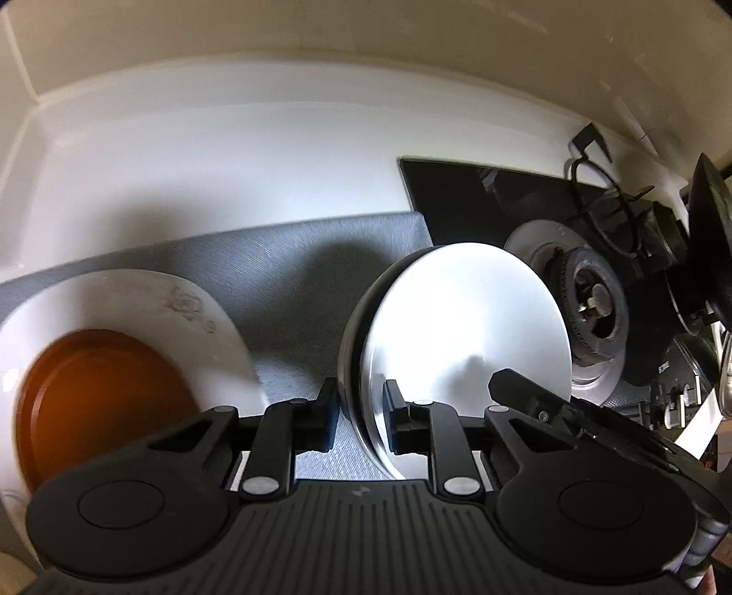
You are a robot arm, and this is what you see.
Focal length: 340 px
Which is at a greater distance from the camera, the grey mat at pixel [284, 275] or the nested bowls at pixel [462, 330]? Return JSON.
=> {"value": "grey mat"}
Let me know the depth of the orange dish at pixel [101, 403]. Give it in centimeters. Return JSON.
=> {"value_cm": 15.9}
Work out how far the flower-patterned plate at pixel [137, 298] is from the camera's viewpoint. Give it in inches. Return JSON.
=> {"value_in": 6.7}
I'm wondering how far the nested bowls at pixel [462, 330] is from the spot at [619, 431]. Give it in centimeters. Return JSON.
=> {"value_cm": 9.7}
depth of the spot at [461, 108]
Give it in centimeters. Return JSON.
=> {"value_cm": 32.9}
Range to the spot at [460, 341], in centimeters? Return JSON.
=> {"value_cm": 17.6}
